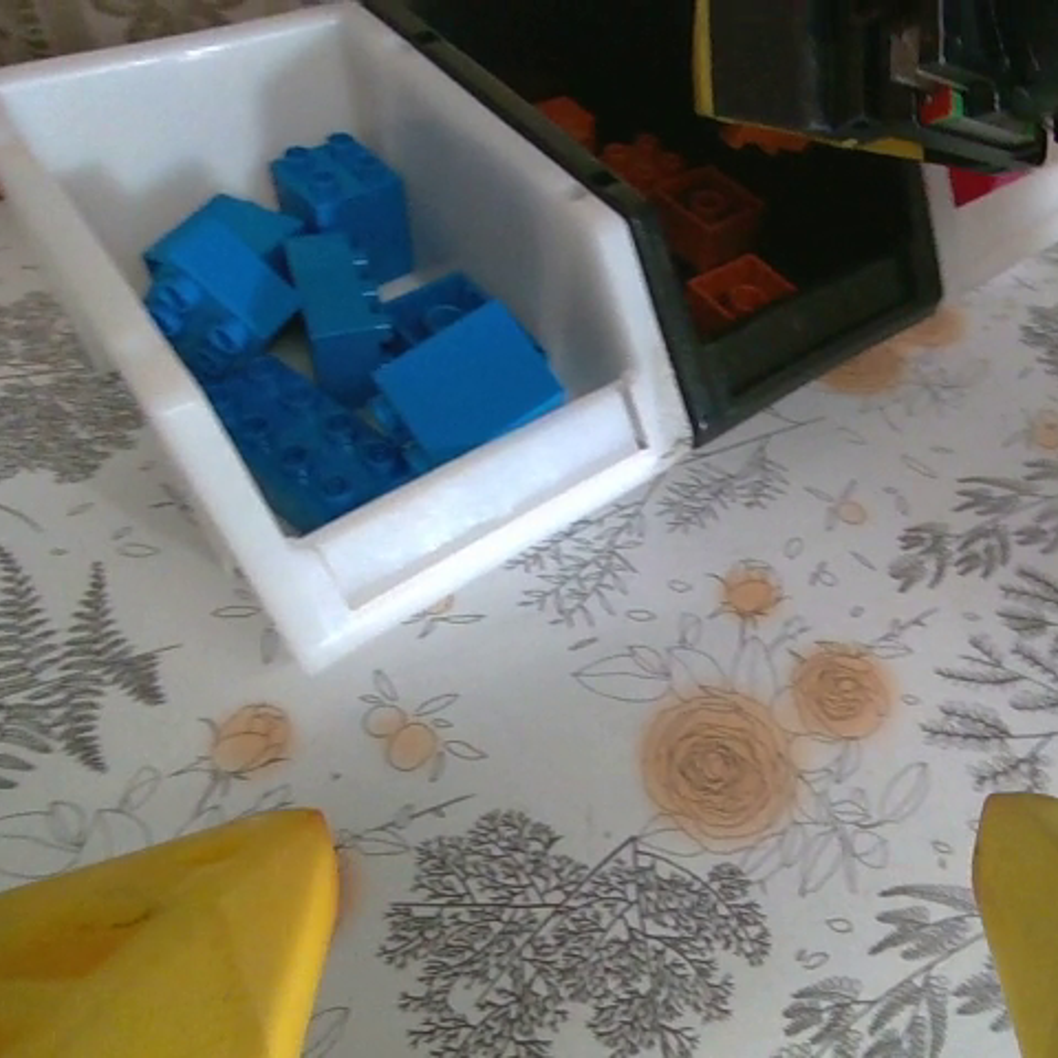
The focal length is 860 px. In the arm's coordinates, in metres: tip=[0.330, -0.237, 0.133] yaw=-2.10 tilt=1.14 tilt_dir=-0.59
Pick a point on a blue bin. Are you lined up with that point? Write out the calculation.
Blue bin: pixel (477, 552)
Going straight down, the gripper lands at: (583, 1030)
Offset right in the picture ≈ -0.032 m
Offset up in the picture ≈ 0.098 m
Picture right, in the arm's axes = (cos(yaw), sin(yaw)) = (cos(-2.10), sin(-2.10)) = (-0.505, -0.863)
Picture up, in the arm's axes = (-sin(yaw), cos(yaw)) = (0.863, -0.505)
Move = offset right × picture right + offset up × picture up = -0.032 × (-0.505, -0.863) + 0.098 × (0.863, -0.505) = (0.101, -0.022) m
Goal = tip + move = (0.330, -0.237) + (0.101, -0.022) = (0.431, -0.259) m
Distance to move = √(0.101² + (-0.022)²) = 0.103 m
Lined up (within 0.02 m)? 0.103 ≥ 0.02, so no
